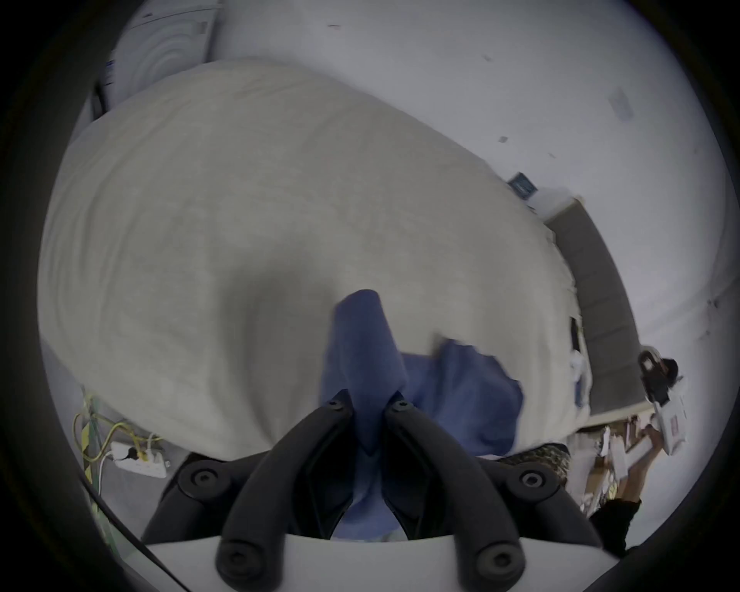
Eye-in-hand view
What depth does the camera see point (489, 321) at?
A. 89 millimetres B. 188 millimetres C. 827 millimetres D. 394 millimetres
D
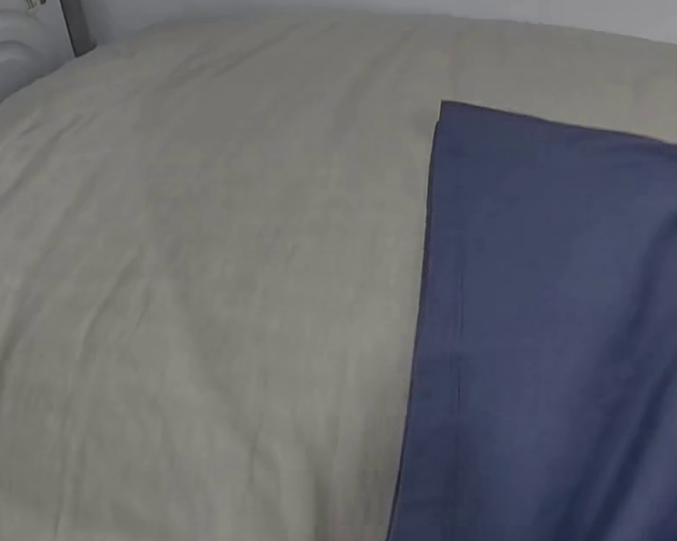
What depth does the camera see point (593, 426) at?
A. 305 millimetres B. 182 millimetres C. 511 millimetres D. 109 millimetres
B
